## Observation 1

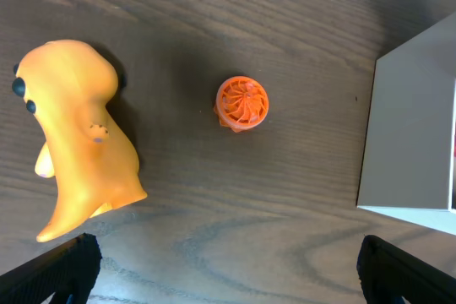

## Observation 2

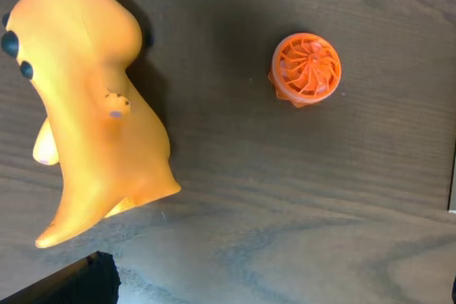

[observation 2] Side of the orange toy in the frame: left.
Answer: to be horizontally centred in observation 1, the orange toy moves right.
